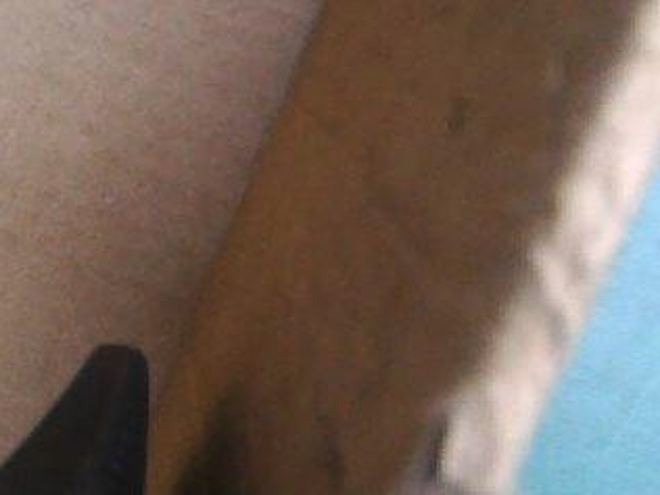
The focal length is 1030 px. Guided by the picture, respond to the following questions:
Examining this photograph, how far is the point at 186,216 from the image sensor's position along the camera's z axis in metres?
0.175

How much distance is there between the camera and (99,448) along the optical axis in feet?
0.308

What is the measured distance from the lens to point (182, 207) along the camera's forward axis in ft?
0.575

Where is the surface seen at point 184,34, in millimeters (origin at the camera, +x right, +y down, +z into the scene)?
(-24, -35, 168)

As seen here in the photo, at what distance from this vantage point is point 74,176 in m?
0.173

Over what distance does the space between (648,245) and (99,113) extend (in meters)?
0.099

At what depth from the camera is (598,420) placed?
0.649 ft

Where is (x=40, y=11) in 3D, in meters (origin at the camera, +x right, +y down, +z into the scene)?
(-0.048, -0.039, 0.166)

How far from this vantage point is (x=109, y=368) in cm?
11.0

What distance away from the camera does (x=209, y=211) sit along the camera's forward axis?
0.175m

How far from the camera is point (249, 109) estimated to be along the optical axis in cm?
17.2

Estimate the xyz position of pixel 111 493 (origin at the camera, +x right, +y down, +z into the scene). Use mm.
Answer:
(-20, 22, 95)

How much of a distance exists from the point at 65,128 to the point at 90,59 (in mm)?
13

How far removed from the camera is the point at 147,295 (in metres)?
0.179
